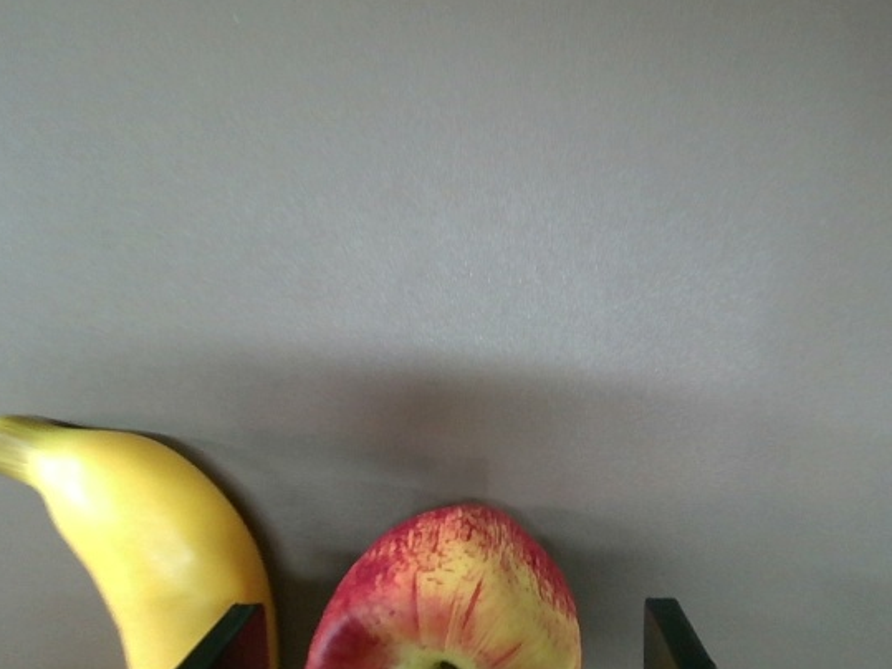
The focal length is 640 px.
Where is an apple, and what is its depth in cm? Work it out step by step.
Pixel: (446, 656)
Opposite edges: (315, 634), (580, 634)
Apparent size = 580 - 315 = 265 px
Actual size ≈ 6.8 cm
Depth = focal length × actual size / apparent size = 640 × 6.8 / 265 = 16.4 cm
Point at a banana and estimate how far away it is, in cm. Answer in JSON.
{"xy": [148, 548], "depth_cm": 17.3}
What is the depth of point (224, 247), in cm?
19.8
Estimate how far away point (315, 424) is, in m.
0.203
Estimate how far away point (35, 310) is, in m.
0.196
